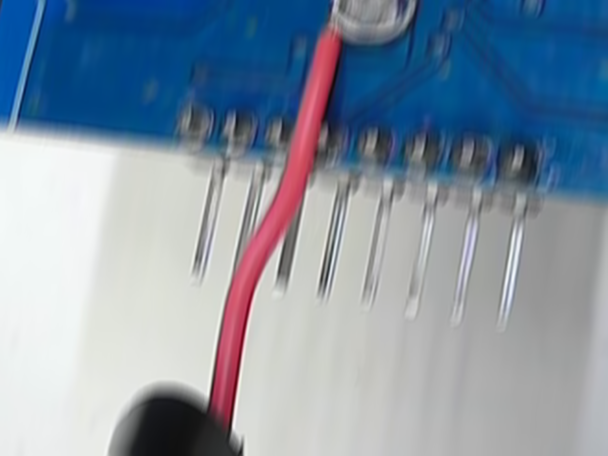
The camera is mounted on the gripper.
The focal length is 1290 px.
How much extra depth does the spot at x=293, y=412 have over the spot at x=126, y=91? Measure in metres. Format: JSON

{"result_m": 0.066}

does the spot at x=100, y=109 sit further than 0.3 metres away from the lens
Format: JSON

{"result": false}

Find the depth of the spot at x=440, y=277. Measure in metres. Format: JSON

{"result_m": 0.212}

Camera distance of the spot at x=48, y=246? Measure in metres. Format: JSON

{"result_m": 0.233}

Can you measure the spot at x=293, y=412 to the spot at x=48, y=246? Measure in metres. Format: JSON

{"result_m": 0.056}

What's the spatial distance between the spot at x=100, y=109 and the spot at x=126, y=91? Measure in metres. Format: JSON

{"result_m": 0.004}

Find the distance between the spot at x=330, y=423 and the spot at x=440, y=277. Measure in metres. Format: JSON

{"result_m": 0.031}

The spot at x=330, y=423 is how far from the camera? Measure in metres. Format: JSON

{"result_m": 0.212}

